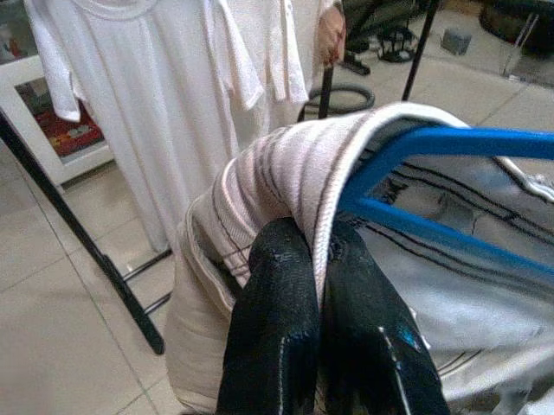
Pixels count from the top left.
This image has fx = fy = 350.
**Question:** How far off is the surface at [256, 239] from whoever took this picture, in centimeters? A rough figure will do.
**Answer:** 8 cm from the camera.

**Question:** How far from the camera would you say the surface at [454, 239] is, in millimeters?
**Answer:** Somewhere near 114 mm.

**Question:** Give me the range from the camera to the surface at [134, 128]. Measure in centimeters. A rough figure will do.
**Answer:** Somewhere near 77 cm.

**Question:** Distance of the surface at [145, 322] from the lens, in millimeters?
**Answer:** Maybe 937 mm.

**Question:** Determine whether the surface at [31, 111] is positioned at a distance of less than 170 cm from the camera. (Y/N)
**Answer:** Y

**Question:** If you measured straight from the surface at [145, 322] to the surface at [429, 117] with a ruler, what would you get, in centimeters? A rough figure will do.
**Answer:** approx 99 cm

